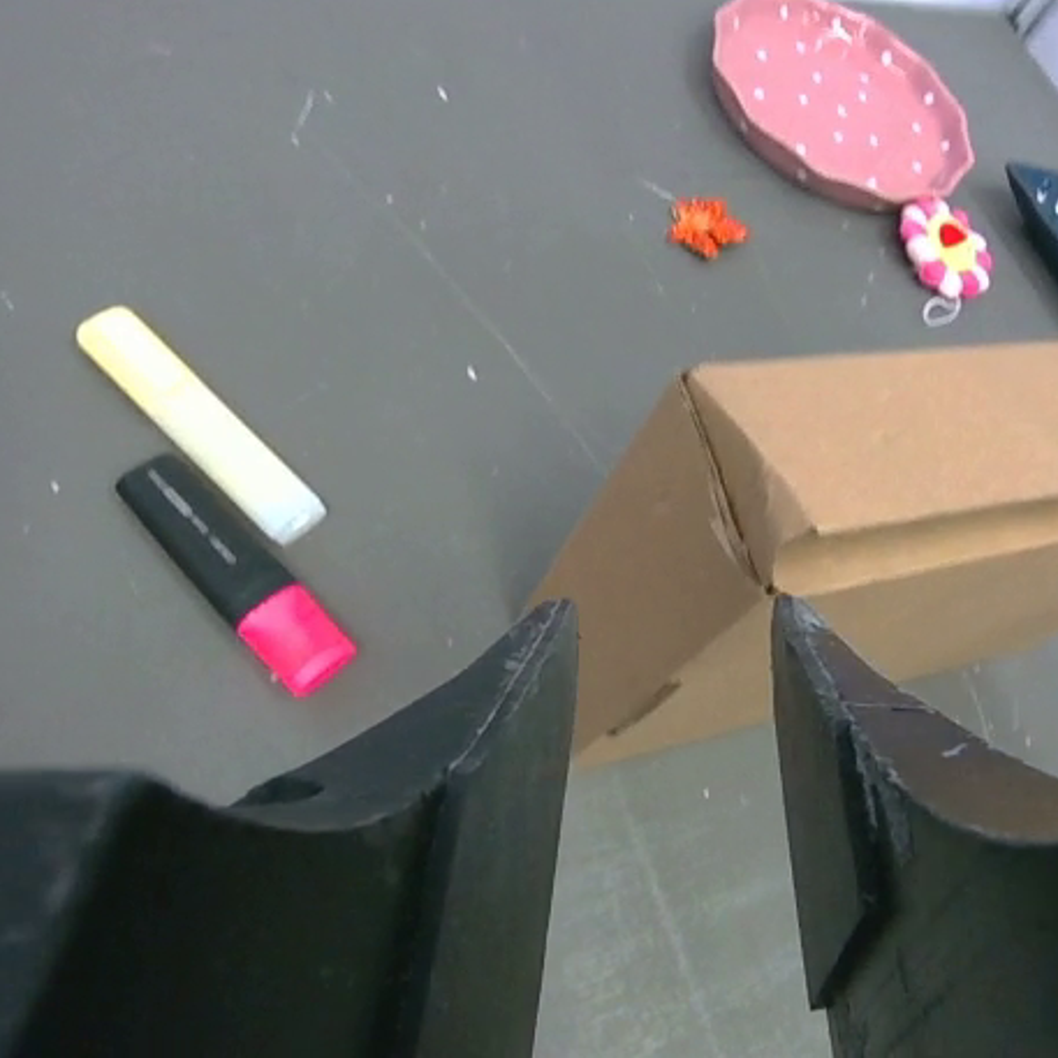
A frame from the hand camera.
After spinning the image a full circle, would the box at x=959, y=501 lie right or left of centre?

Right.

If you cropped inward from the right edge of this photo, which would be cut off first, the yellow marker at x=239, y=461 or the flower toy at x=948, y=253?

The flower toy.

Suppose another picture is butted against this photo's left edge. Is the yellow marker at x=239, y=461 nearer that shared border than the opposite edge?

Yes.

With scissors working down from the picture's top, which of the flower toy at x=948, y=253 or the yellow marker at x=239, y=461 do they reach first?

The flower toy.

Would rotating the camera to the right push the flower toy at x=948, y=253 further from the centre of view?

No.

